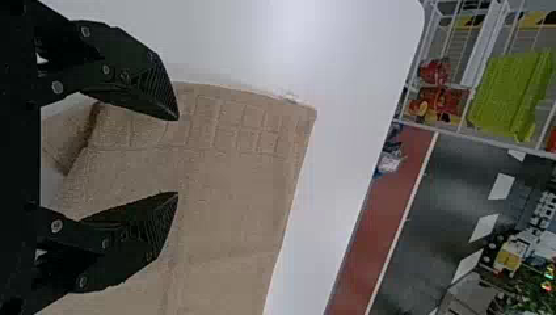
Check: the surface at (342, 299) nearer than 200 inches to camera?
Yes.
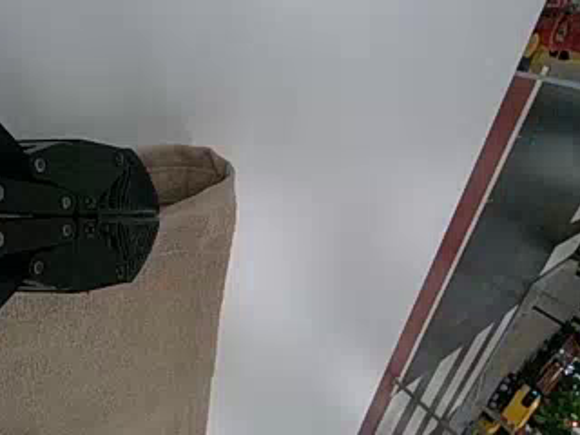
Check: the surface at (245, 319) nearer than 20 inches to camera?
Yes.
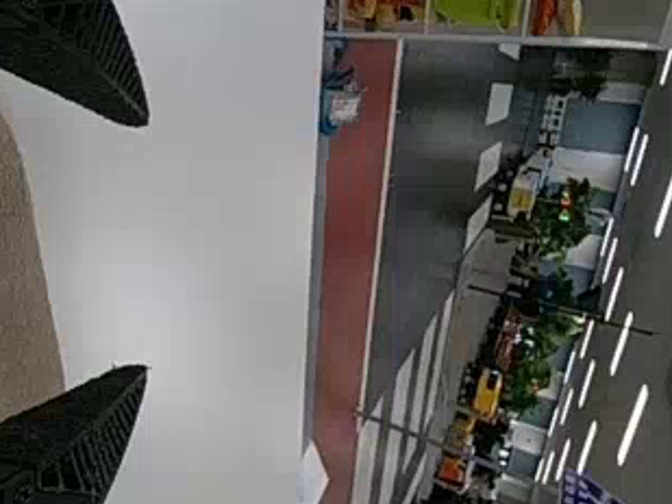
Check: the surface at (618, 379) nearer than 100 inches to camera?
No.
